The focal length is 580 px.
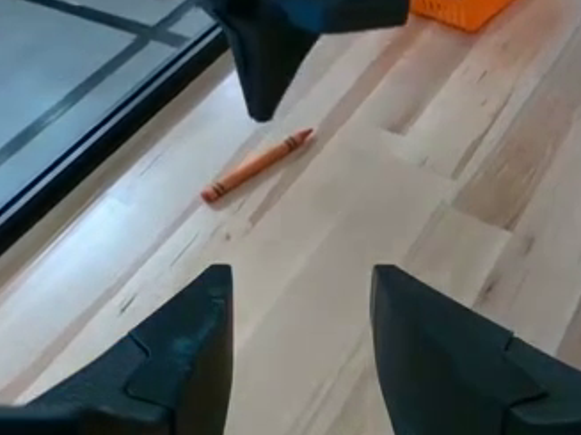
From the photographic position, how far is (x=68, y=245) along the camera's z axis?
0.378 meters

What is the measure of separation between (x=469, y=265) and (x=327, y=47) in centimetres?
23.6

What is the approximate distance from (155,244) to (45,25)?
7.966 ft

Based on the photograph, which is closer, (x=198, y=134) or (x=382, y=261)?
(x=382, y=261)

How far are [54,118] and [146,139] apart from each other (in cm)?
172.5

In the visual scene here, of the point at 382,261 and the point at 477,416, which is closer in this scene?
the point at 477,416

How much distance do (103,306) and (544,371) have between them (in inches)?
12.21

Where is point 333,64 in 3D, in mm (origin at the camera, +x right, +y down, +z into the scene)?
(33, -122, 458)

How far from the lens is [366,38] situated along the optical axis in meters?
0.474

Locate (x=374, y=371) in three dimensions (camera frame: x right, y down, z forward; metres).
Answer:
(0.041, 0.077, 0.294)

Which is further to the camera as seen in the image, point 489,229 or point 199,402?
point 489,229

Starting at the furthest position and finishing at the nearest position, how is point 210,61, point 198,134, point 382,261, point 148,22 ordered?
point 148,22
point 210,61
point 198,134
point 382,261

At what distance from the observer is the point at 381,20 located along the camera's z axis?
0.889 ft

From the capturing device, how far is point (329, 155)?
15.53 inches

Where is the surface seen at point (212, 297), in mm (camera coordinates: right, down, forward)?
(-12, 12, 87)

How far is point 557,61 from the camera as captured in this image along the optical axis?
1.384 ft

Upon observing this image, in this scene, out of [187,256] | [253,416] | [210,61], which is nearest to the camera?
[253,416]

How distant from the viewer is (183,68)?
46.7 cm

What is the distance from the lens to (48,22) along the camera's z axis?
7.943 ft

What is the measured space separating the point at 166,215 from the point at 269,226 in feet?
0.237

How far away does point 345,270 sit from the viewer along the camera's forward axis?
334 mm

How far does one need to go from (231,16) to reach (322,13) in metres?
0.081

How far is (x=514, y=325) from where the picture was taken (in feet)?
0.981
